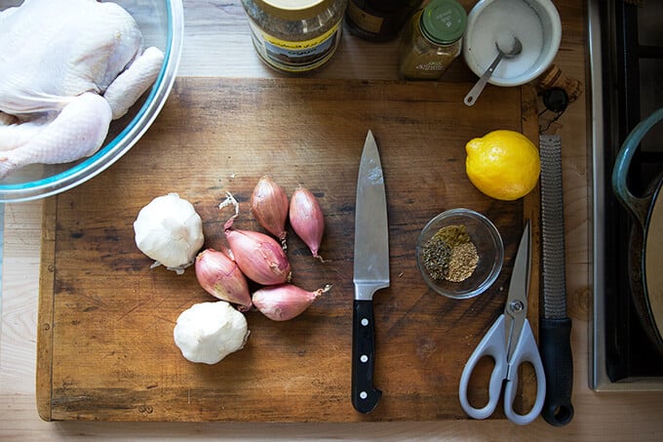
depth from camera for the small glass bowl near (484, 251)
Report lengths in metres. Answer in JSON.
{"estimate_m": 0.854}
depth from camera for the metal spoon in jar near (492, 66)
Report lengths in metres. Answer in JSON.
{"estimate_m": 0.810}
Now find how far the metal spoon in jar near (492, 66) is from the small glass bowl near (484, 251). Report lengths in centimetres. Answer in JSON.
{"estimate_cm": 19.8}
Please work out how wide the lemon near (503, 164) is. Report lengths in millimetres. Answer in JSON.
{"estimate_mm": 70}
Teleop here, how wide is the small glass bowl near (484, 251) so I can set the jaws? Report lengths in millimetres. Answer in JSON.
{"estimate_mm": 95}
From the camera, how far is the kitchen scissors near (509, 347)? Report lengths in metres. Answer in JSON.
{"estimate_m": 0.838}
